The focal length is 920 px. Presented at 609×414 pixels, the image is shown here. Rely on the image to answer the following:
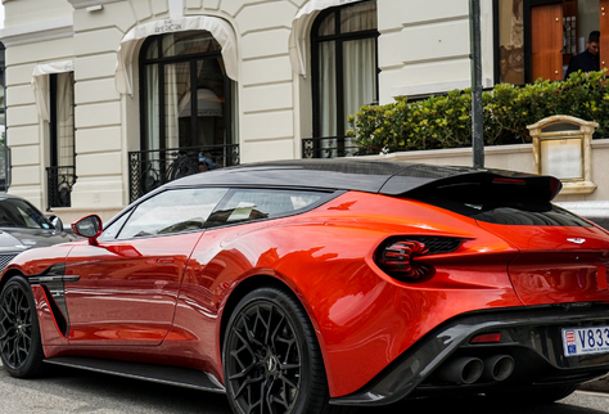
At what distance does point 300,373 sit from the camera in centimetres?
416

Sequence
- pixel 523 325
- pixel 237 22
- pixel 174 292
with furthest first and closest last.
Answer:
pixel 237 22 > pixel 174 292 > pixel 523 325

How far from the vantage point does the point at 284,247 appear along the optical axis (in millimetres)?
4382

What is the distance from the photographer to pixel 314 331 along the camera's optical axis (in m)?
4.15

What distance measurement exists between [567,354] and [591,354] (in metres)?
0.17

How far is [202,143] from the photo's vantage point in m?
18.4

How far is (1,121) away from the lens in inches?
993

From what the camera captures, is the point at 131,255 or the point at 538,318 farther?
the point at 131,255

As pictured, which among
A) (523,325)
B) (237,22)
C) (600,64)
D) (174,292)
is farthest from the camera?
(237,22)

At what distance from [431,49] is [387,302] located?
9.78 m

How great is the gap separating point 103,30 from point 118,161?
267 cm

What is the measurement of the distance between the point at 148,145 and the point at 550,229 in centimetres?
1521

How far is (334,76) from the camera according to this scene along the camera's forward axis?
16854 mm

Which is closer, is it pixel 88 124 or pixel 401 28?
pixel 401 28

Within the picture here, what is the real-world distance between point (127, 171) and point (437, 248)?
48.9ft

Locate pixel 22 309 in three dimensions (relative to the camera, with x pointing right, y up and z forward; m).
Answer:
(-1.97, -0.71, 6.45)

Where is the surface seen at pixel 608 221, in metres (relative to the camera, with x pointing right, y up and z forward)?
(1.90, -0.09, 5.77)

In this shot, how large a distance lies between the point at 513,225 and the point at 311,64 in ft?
42.7

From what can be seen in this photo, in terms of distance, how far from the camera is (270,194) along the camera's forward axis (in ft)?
15.9

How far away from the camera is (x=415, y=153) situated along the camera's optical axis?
1140 centimetres

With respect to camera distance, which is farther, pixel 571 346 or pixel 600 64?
pixel 600 64

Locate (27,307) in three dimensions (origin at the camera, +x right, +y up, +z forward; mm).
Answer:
(-1926, -702, 6415)

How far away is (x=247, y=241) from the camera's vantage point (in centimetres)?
462
